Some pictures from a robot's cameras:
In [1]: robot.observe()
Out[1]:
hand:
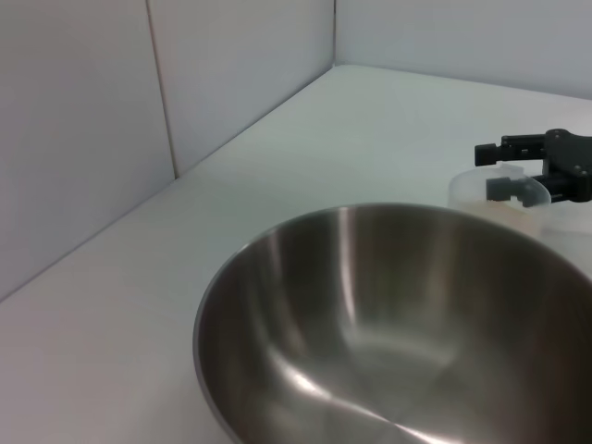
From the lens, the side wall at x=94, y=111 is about 18.6 in away.
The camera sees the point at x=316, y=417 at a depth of 13.6 in.
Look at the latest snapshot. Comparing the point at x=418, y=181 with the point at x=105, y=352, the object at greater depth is the point at x=418, y=181.
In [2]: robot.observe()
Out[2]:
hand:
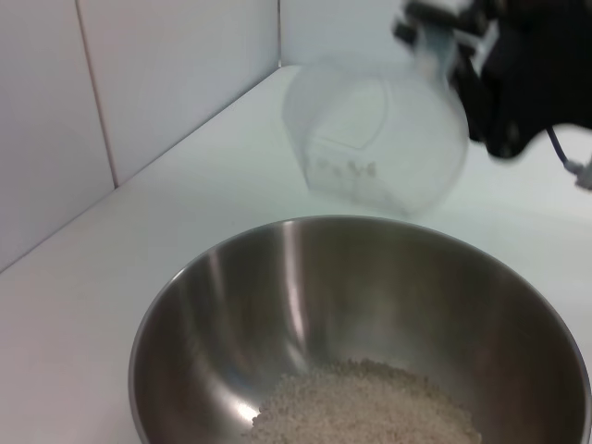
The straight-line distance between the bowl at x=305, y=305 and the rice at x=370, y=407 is 3.1 in.
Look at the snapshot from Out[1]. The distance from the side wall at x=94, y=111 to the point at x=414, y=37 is 19.4 in.
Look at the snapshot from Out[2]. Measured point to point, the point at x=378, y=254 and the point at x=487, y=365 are 3.8 in apart.
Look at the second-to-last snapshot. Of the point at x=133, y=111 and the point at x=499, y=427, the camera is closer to the point at x=499, y=427.
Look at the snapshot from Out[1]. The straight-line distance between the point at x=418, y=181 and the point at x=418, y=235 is 7.6 in.
